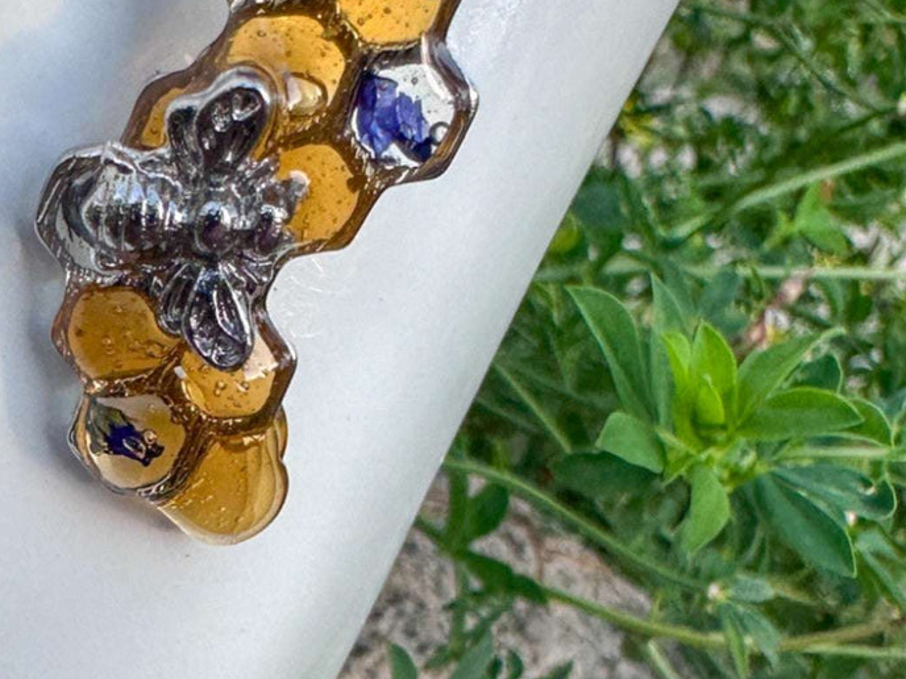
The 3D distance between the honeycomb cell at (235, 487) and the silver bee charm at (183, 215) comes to 1.5 cm.
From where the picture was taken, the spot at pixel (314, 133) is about 14.0 cm away.
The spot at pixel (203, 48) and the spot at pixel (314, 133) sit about 0.7 cm from each other.
